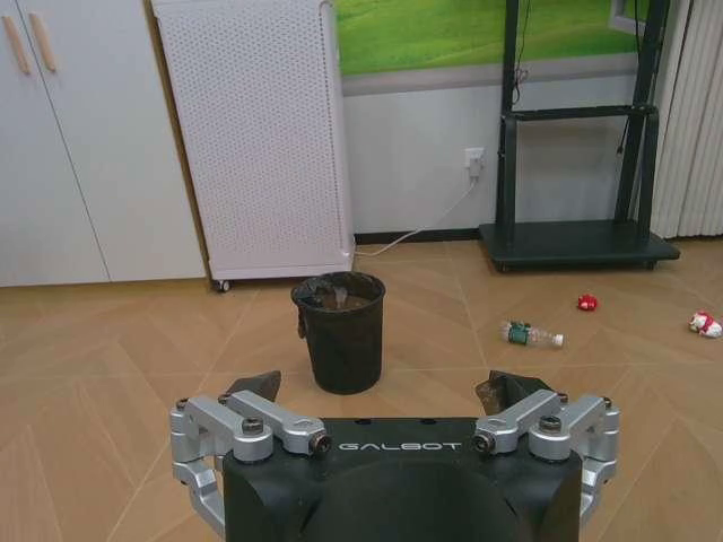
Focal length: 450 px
How far away does the bin sit from the point where this was shot in m? No need to be exact. Format: JSON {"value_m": 1.1}
What's the camera depth reading for the surface at (x=214, y=190) in m? No need to be exact. Format: JSON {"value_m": 1.6}
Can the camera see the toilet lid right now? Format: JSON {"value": false}
Give a pixel on a red scrap, and its distance along the optical axis in m. Format: JSON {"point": [588, 302], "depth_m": 1.5}
Depth of the red-and-white wrapper at (x=705, y=324) from the viewer in m? No need to be exact. Format: JSON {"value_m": 1.3}
Please determine how far apart the surface at (x=467, y=31) and the surface at (x=159, y=164) are. Answer in m. No need to be exact. Format: JSON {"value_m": 1.3}
